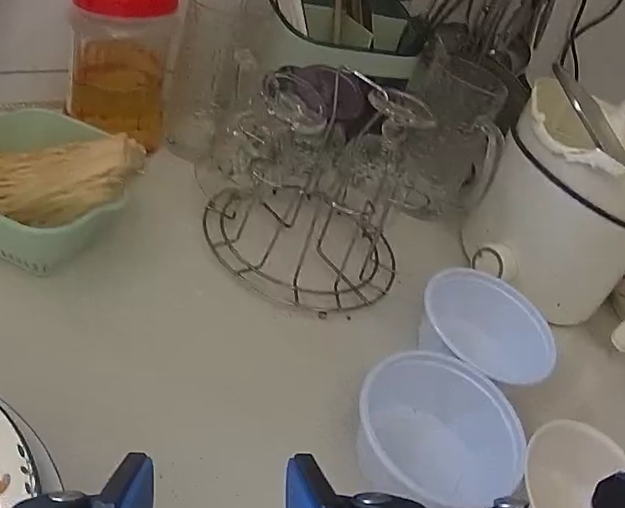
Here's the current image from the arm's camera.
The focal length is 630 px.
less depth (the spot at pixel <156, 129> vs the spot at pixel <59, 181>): the spot at pixel <59, 181>
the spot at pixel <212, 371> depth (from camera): 40.3 cm
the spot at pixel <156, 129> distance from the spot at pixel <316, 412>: 30.4 cm
